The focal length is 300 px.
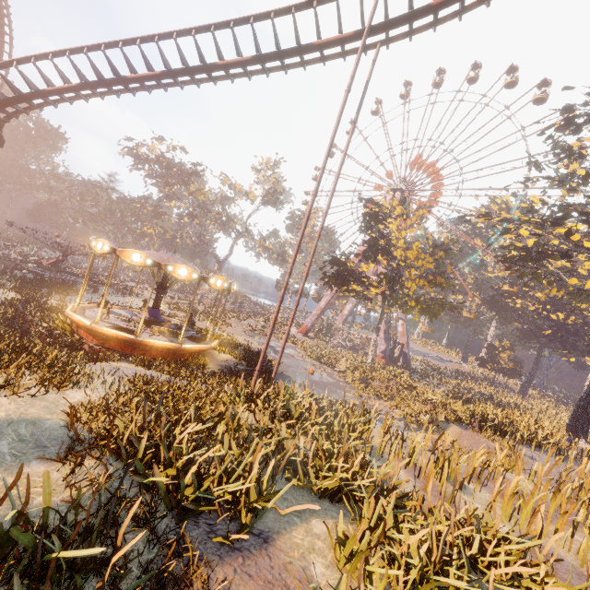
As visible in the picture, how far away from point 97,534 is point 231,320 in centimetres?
3602

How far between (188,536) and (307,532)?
2.11 m

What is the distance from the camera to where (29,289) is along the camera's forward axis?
20.8m

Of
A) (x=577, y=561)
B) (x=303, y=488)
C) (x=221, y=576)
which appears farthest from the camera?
(x=577, y=561)

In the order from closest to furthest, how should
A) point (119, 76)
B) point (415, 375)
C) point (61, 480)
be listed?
point (61, 480), point (119, 76), point (415, 375)

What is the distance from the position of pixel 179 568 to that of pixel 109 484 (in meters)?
1.93

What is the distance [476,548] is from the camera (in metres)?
5.22

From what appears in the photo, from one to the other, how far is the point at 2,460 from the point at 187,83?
17.1 metres

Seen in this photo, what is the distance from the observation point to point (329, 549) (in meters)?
5.07

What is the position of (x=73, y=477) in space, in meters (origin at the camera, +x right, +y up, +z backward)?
(-3.67, -3.01, -4.88)

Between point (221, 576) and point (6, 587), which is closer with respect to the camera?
point (6, 587)

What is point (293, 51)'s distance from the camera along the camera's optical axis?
12.5 meters

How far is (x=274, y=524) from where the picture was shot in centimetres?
525

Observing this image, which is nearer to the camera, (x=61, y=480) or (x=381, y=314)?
(x=61, y=480)

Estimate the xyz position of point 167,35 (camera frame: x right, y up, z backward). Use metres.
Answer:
(-5.67, 11.53, -13.10)

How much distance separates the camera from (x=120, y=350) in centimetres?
1362

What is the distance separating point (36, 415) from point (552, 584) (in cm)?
1068

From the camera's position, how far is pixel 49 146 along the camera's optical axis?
70375 millimetres

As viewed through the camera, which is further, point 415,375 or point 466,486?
point 415,375

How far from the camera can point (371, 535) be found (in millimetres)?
5121

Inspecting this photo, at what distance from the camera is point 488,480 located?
9617mm

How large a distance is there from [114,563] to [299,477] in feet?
13.2

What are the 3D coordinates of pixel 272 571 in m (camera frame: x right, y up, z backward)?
(-0.33, -4.07, -4.35)
